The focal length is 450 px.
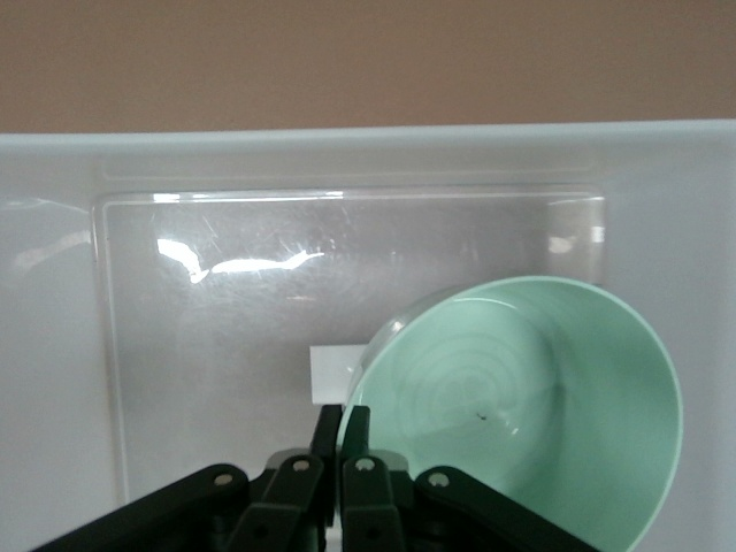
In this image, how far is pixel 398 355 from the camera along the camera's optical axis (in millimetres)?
188

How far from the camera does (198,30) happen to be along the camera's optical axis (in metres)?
0.245

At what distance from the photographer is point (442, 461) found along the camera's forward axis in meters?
0.196

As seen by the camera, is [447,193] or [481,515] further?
[447,193]

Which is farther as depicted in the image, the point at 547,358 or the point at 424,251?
the point at 424,251

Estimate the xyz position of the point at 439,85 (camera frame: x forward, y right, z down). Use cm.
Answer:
(25.1, 3.9, -11.0)

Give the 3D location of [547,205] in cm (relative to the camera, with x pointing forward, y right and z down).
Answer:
(25.9, 10.3, -4.4)

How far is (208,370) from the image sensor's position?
0.868 ft

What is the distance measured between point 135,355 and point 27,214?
0.095 m

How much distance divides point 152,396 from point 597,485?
0.237 m

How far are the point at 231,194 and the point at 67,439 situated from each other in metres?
0.164

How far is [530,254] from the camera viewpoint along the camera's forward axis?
0.262 metres

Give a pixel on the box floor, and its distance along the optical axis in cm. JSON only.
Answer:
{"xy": [215, 342], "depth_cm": 26.3}

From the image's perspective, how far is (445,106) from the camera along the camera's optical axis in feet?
0.828

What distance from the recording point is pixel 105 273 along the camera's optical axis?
255 mm

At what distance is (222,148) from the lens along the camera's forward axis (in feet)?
0.549

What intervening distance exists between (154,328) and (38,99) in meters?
0.142

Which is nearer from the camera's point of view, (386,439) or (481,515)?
(481,515)
